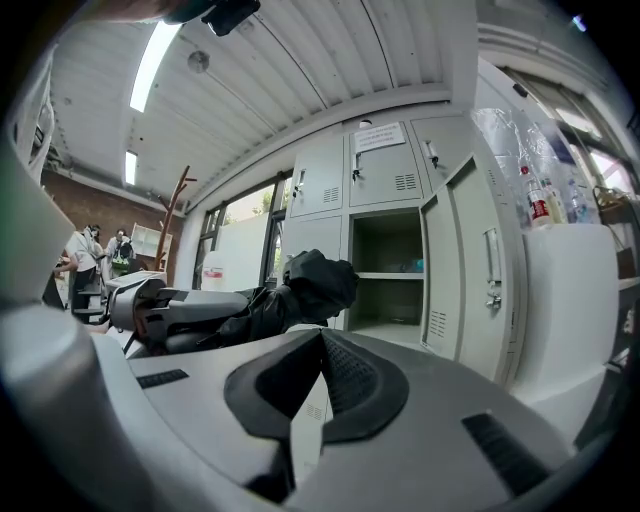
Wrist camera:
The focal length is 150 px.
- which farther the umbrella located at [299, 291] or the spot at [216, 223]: The spot at [216, 223].
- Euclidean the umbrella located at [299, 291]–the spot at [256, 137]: 247.5 cm.
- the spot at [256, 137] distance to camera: 173.6 cm.
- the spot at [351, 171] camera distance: 57.4 cm.
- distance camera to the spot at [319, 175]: 65.6 cm.
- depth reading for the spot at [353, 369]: 7.0 cm.
